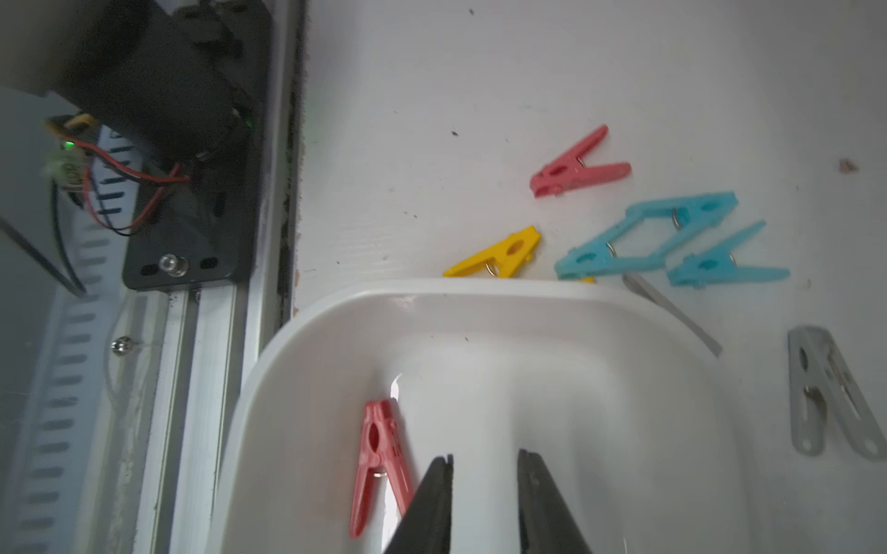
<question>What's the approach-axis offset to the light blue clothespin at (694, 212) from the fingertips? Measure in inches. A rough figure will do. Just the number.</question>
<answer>4</answer>
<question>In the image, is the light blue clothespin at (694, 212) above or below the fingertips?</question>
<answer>above</answer>
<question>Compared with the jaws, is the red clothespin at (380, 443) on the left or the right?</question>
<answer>left</answer>
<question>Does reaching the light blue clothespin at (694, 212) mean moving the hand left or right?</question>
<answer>right</answer>
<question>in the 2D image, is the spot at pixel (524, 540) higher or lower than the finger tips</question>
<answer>lower</answer>
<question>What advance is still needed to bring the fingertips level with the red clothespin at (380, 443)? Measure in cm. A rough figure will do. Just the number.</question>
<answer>4</answer>
